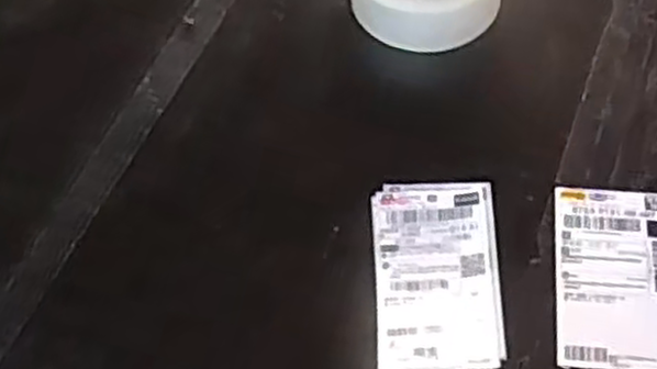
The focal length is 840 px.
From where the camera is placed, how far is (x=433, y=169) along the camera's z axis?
2.063 ft

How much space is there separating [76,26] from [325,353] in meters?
0.364

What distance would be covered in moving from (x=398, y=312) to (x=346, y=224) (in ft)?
0.252

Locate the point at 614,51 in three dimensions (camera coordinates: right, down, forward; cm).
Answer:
(23.5, -10.9, 66.8)

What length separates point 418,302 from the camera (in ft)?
1.884

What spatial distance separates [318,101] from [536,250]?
204 mm

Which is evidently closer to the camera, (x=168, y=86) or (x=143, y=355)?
(x=143, y=355)

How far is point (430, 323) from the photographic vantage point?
0.565 meters

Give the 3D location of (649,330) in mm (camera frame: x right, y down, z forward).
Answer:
(215, 97, 551)

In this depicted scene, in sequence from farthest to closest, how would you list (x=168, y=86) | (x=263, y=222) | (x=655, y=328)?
(x=168, y=86) > (x=263, y=222) > (x=655, y=328)

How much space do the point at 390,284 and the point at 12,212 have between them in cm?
28.0

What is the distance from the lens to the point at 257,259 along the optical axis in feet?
1.950

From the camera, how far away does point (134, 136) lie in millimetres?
664

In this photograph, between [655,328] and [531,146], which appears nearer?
[655,328]

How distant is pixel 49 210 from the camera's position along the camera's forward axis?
25.14 inches

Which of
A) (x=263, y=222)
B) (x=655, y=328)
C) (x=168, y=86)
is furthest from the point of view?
(x=168, y=86)

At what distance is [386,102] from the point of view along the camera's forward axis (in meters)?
0.660

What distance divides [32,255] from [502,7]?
16.41 inches

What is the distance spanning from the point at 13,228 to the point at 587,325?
40.9 cm

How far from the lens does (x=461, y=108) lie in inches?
25.81

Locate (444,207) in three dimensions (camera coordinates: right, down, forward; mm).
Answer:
(85, 16, 611)

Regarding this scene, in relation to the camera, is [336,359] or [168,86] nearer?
[336,359]

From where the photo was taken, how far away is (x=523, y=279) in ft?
1.896
